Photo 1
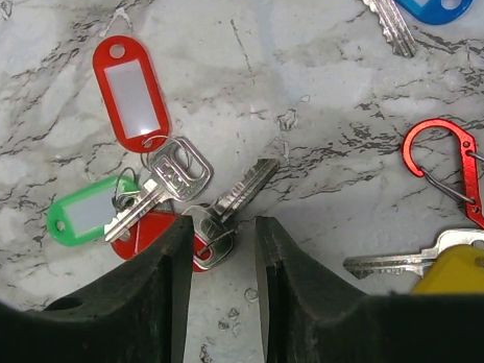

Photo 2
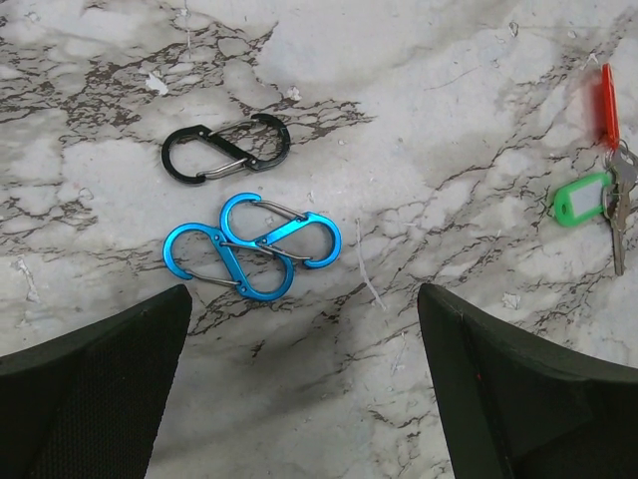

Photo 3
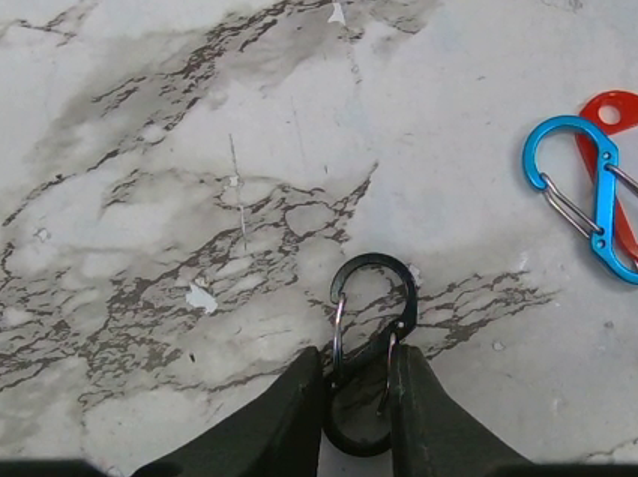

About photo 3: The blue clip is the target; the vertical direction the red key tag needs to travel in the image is down.
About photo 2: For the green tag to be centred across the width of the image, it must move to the left.
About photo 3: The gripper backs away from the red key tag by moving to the left.
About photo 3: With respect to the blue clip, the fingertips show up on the left side of the frame.
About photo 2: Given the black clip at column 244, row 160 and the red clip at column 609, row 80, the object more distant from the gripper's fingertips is the red clip.
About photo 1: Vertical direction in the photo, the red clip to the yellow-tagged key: down.
